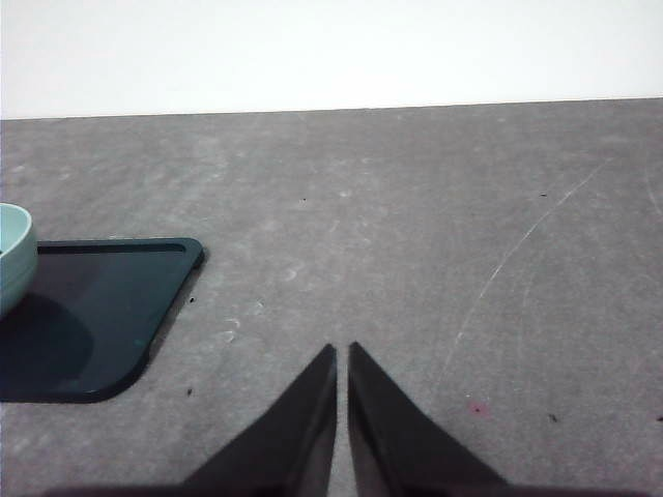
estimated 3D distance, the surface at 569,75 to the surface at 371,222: 42 centimetres
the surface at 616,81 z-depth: 63 centimetres
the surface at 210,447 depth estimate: 23 centimetres
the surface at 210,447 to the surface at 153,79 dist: 61 centimetres
